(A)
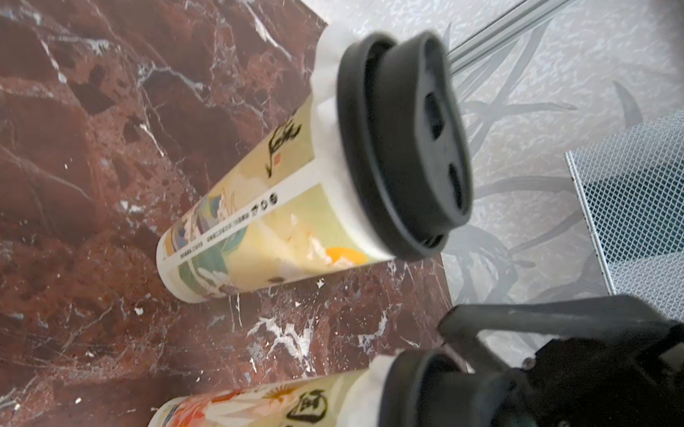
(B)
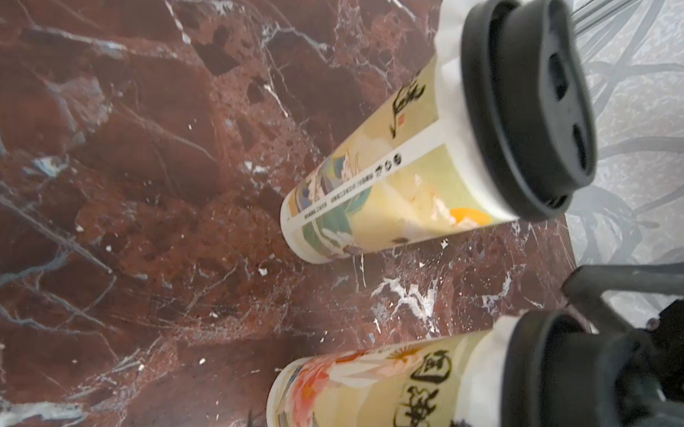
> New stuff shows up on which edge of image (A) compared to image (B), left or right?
right
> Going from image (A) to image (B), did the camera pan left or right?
left
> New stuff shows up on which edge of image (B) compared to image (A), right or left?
left
